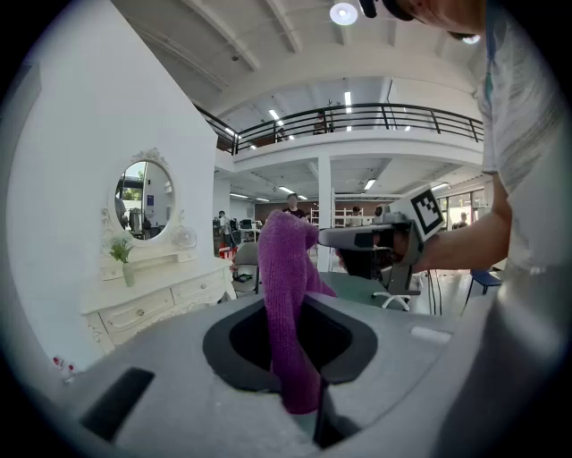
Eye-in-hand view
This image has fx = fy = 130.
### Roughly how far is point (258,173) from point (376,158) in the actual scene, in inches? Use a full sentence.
Taking depth into account, point (258,173) and point (376,158) are 132.6 inches apart.

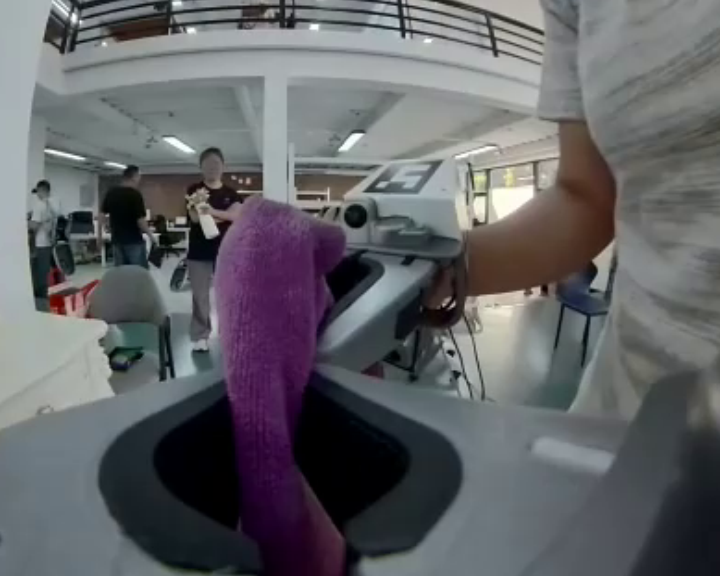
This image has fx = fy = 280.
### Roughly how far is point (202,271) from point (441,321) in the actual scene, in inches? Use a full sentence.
Taking depth into account, point (202,271) and point (441,321) are 71.0 inches apart.

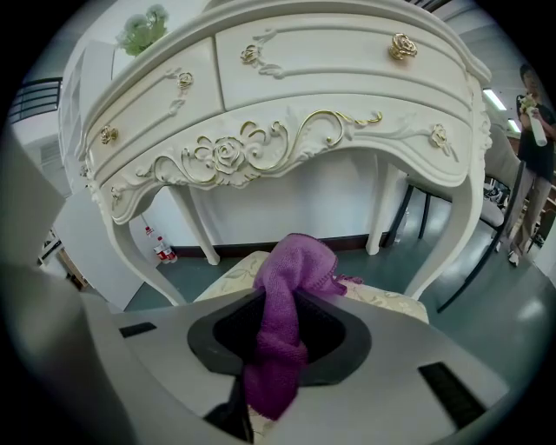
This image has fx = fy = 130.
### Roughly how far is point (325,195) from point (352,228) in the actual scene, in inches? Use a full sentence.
Taking depth into account, point (325,195) and point (352,228) are 10.0 inches apart.

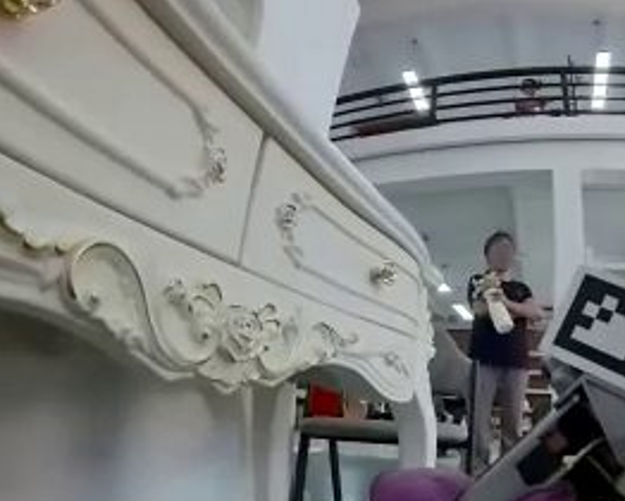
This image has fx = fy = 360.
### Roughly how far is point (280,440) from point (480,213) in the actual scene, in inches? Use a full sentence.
Taking depth into account, point (280,440) and point (480,213) are 138.2 inches apart.

